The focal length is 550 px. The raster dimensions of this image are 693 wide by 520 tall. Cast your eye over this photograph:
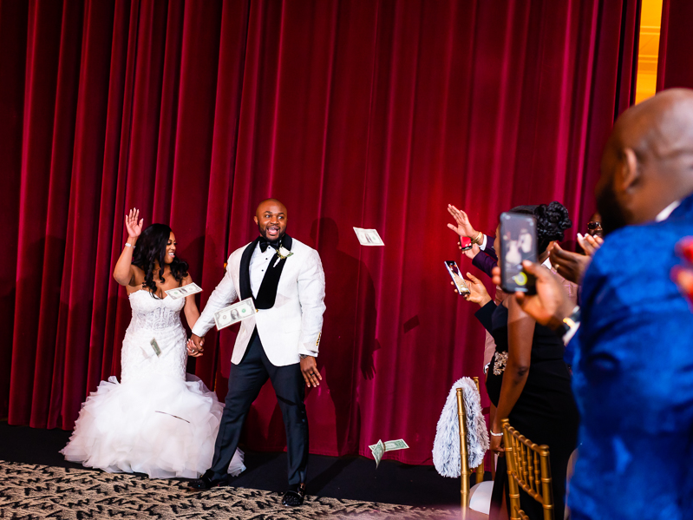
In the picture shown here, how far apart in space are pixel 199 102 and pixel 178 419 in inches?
90.3

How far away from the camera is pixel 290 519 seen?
9.27 feet

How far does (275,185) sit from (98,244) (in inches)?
57.3

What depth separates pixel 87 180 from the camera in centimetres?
428

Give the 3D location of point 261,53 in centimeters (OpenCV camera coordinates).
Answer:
(-63, -153, 410)

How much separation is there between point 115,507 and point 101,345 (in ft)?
5.70

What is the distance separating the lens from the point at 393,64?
3917mm

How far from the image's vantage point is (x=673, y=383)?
689mm

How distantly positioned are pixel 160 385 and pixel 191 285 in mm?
669

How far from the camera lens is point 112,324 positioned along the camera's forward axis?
4211 mm

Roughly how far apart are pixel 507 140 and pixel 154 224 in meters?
2.53

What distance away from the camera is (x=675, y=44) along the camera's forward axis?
366cm

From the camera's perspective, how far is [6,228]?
448 centimetres

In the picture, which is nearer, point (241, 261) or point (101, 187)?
point (241, 261)

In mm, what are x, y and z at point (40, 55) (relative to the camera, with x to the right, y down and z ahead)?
(-2426, -1615, 4373)

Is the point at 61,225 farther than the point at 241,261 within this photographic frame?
Yes

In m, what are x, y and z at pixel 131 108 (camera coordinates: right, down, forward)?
(-1.67, -1.17, 4.28)

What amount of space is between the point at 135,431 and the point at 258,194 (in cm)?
180

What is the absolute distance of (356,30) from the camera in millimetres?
3961

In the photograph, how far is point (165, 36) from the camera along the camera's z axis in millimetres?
4251
